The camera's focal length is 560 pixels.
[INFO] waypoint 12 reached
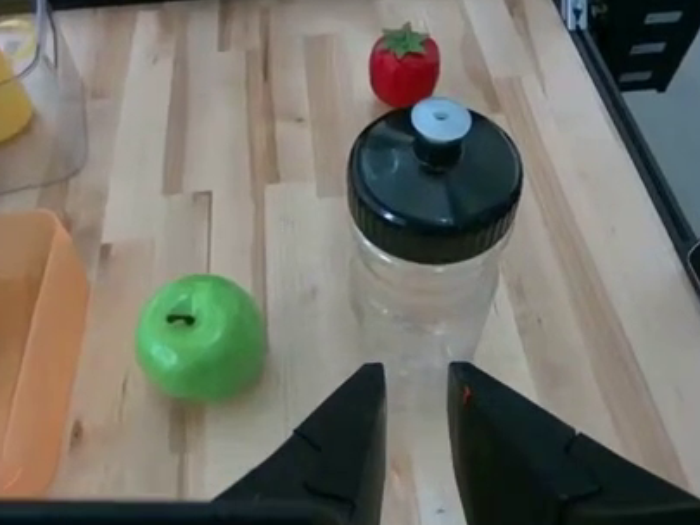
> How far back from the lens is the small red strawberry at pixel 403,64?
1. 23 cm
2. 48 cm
2
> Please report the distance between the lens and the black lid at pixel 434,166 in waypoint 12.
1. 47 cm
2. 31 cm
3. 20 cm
3
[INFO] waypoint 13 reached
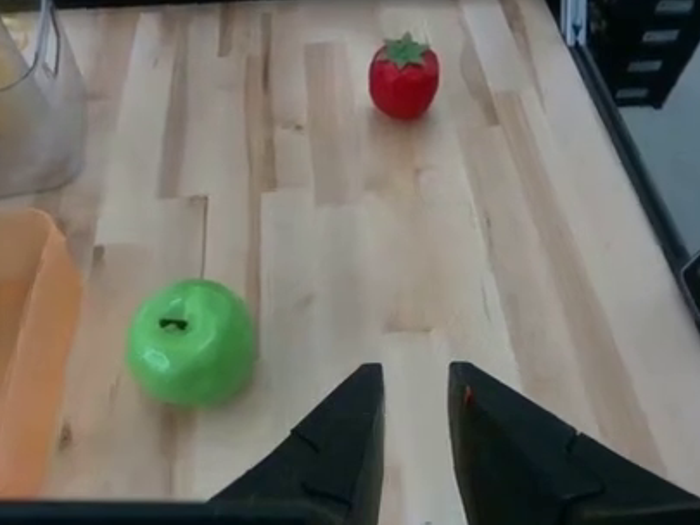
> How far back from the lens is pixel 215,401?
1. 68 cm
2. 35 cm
2
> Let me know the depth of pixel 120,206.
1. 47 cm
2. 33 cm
1
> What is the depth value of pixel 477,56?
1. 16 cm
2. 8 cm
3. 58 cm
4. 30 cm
3
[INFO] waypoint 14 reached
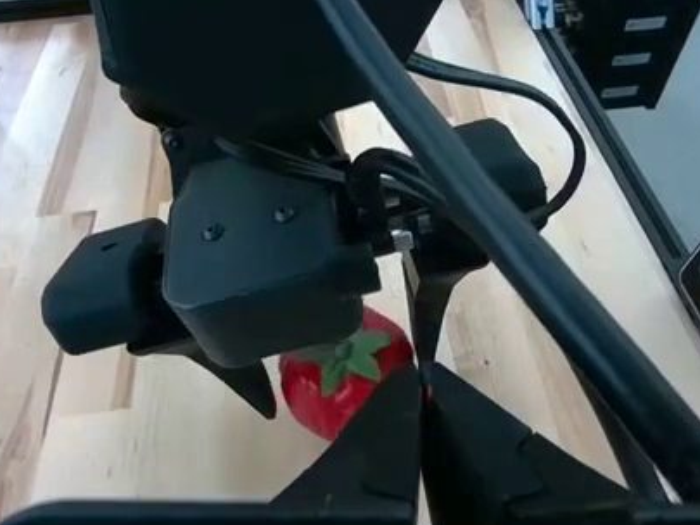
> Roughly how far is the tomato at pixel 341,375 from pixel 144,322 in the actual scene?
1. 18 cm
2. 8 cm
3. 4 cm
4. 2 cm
2
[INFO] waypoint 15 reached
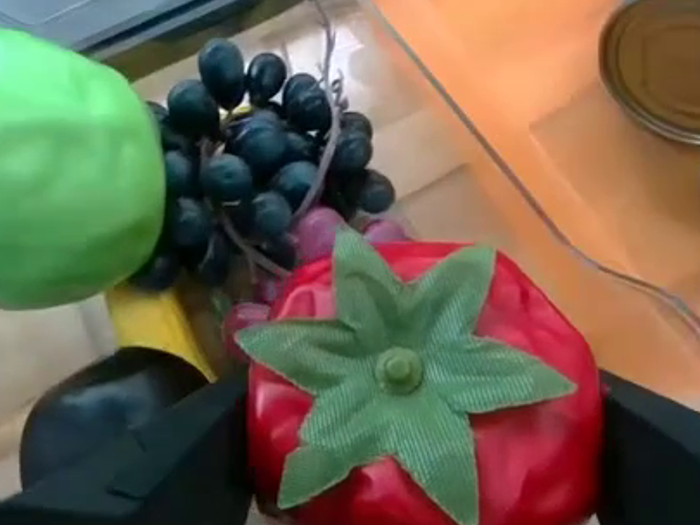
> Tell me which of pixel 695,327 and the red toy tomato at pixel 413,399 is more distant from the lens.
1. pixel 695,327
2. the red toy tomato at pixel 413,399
1
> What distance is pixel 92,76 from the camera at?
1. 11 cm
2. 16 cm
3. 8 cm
2
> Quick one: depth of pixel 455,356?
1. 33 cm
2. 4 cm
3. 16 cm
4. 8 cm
4
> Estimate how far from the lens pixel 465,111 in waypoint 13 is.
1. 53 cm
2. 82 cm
1
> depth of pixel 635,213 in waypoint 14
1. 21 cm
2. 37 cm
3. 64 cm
2
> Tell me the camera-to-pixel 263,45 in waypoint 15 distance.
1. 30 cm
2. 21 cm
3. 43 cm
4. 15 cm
1
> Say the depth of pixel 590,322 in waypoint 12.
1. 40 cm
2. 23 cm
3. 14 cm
1
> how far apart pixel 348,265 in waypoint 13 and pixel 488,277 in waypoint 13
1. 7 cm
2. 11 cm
2
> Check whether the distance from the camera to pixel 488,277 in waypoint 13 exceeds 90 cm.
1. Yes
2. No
2
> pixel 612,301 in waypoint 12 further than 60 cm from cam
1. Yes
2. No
2
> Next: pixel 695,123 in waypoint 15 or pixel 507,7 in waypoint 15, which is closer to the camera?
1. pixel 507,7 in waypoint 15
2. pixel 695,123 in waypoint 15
2
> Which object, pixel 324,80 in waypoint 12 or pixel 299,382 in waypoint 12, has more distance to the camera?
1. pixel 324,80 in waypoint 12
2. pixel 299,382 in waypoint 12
1
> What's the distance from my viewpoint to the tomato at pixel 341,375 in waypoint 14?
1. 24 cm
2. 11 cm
1
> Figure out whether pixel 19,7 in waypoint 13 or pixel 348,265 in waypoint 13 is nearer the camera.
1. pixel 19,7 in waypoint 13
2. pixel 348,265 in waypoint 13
2
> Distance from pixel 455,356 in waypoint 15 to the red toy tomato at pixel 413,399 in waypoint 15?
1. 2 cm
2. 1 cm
2
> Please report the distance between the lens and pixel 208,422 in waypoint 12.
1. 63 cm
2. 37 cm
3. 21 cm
2
